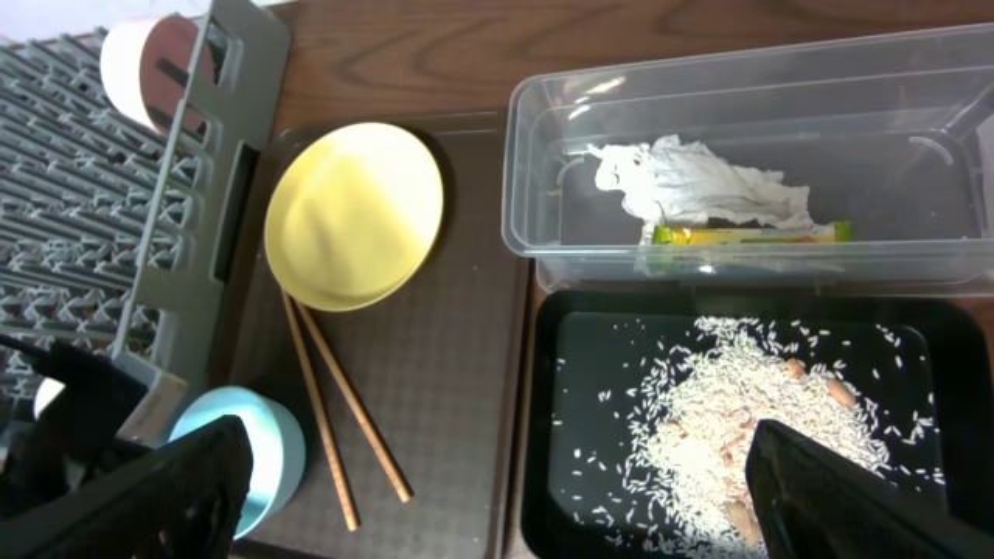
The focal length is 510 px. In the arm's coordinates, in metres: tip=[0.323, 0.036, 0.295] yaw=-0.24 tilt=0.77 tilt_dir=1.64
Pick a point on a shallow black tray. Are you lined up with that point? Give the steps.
Shallow black tray: pixel (940, 334)
Going straight down, the gripper lands at: (611, 439)
Gap right in the picture ≈ 0.214 m
Gap up in the picture ≈ 0.067 m
Picture right, in the arm's axes = (cos(yaw), sin(yaw)) = (cos(-0.24), sin(-0.24)) = (0.971, -0.238)
Picture up, in the arm's axes = (-sin(yaw), cos(yaw)) = (0.238, 0.971)
Move = gap right × picture right + gap up × picture up = 0.214 × (0.971, -0.238) + 0.067 × (0.238, 0.971) = (0.224, 0.014) m
New position = tip + move = (0.323, 0.036) + (0.224, 0.014) = (0.547, 0.050) m
Distance to move = √(0.224² + 0.014²) = 0.224 m
Lined up (within 0.02 m)? 0.224 ≥ 0.02, so no
